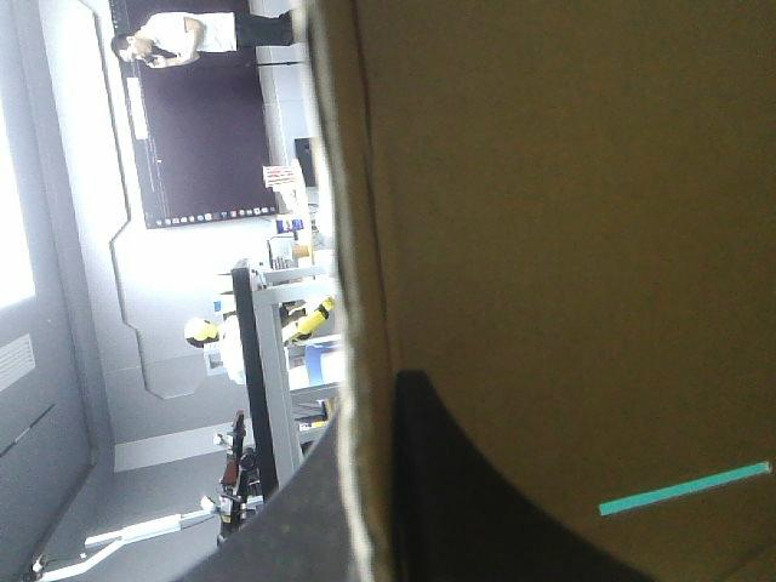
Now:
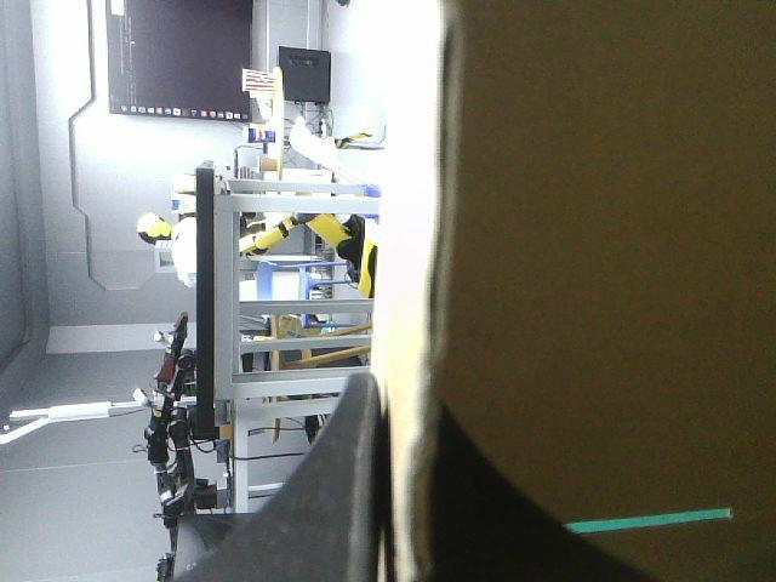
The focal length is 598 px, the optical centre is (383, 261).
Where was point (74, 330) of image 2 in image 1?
[138, 445]
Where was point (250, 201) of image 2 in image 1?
[287, 291]
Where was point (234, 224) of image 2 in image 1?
[274, 316]
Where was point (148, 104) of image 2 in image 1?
[181, 215]
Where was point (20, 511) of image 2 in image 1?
out of view
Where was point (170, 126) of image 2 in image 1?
[204, 231]
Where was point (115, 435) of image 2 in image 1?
[189, 549]
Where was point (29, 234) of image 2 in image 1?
[85, 357]
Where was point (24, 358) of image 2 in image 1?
[93, 481]
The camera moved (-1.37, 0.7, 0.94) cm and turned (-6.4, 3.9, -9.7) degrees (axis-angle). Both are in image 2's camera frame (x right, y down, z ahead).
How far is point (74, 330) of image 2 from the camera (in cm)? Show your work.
Match in image 1: (138, 445)
Lens distortion: small
With the camera's turn undone = (138, 445) rotated by (6.4, -3.9, 9.7) degrees = (73, 332)
Parallax in y = 332 - 330 = 2 px, too small to triangulate
Estimated depth ≈ 380.4 cm
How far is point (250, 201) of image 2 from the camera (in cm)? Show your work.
Match in image 1: (287, 291)
Lens distortion: small
With the camera's turn undone = (287, 291) rotated by (6.4, -3.9, 9.7) degrees = (247, 204)
Parallax in x = 247 - 250 = -3 px, too small to triangulate
Estimated depth ≈ 163.5 cm
